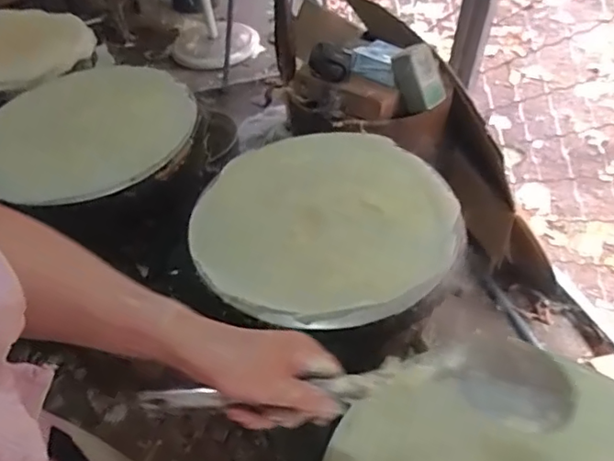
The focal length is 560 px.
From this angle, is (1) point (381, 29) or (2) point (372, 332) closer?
(2) point (372, 332)

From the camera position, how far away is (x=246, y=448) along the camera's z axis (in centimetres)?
133.4

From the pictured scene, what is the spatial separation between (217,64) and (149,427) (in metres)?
1.78

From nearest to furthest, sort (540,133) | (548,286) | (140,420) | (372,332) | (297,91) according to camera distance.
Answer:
(372,332) → (297,91) → (140,420) → (548,286) → (540,133)

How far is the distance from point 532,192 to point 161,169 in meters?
1.56

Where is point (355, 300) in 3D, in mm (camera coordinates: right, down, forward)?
(62, 90, 716)

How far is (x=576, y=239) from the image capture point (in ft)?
6.28

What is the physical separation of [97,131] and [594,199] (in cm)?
174.2

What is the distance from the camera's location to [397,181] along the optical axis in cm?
85.7

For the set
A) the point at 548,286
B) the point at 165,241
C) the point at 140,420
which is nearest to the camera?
the point at 165,241

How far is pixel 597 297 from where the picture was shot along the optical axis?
170.6cm

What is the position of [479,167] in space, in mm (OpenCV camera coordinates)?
(378, -138, 1220)

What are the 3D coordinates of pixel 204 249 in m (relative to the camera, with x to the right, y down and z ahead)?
(-0.142, 0.026, 0.780)

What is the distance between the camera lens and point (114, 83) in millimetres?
1077

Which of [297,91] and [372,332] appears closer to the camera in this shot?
[372,332]

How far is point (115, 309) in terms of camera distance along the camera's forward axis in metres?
0.43

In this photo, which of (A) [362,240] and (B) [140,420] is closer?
(A) [362,240]

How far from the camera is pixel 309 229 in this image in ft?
2.57

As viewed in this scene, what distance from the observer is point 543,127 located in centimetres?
236.2

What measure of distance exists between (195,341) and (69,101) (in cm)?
81.3

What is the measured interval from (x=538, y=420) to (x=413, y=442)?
0.15 m

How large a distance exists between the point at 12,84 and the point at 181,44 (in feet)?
5.59

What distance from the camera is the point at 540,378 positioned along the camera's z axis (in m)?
0.46
